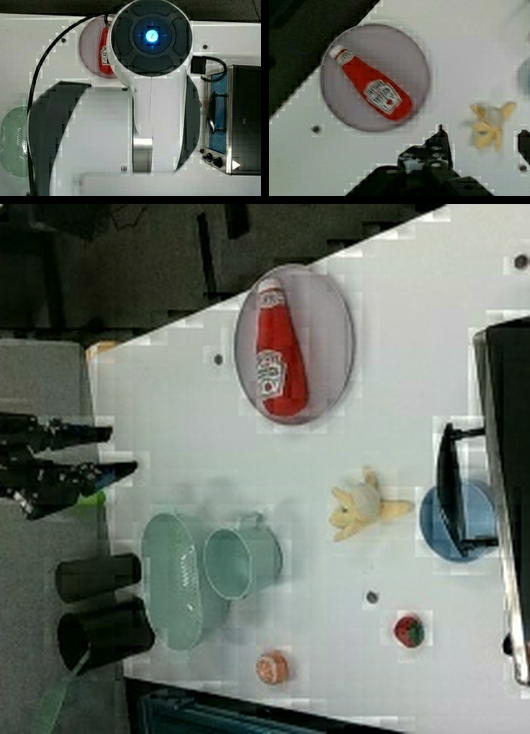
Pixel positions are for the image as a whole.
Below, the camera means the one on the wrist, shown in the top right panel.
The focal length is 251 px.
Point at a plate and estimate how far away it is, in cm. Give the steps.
Position in the image: (336, 102)
Endpoints: (320, 77), (429, 77)
Apparent span = 429 − 320 = 109 px
Actual span ≈ 24.3 cm
Depth = focal length × actual span / apparent span = 251 × 24.3 / 109 = 56.0 cm
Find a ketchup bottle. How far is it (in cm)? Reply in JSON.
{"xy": [371, 91], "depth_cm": 54.7}
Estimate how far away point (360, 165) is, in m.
0.574
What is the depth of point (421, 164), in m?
0.111
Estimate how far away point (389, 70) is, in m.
0.567
